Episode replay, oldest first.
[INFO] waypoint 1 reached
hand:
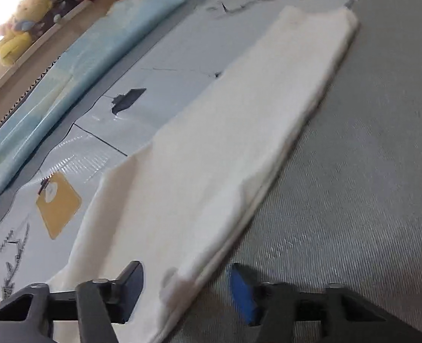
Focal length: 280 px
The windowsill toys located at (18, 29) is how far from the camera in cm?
Maybe 93.8 cm.
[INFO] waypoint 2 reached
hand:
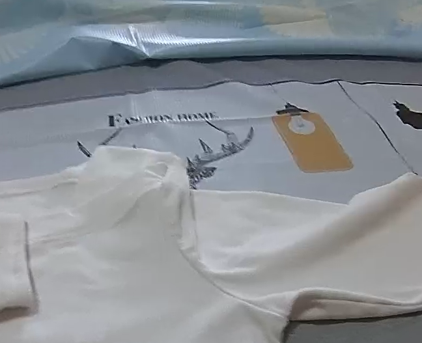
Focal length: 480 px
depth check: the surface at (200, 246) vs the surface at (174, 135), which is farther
That's the surface at (174, 135).
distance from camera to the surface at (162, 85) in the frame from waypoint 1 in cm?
Somewhere near 36.7 cm.
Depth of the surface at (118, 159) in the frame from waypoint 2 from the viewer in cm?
The camera is 47.5 cm from the surface at (118, 159) in the frame from waypoint 2.
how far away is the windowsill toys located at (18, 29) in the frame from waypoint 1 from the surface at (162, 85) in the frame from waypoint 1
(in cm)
Around 109.4 cm.
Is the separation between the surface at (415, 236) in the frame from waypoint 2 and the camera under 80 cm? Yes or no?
Yes.
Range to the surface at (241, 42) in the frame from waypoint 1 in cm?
Close to 34.1 cm.
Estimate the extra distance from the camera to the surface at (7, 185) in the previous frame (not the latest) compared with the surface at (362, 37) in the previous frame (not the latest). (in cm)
The surface at (7, 185) in the previous frame (not the latest) sits 22.1 cm further back.
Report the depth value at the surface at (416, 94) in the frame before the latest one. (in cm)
Depth: 17.5 cm.
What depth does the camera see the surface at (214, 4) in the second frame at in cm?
Somewhere near 83.3 cm.
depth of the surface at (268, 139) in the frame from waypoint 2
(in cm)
53.7 cm from the camera.
